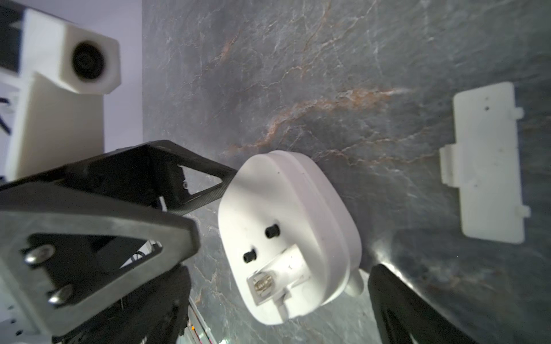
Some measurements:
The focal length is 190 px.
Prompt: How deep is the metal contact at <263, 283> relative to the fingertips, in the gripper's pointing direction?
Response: 0.9 cm

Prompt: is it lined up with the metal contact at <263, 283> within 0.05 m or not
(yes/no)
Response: Yes

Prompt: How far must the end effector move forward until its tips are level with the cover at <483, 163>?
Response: 0.9 cm

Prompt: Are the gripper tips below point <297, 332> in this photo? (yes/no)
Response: No

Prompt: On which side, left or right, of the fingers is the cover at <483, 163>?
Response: Right

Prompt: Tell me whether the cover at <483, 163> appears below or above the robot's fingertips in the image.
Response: Above

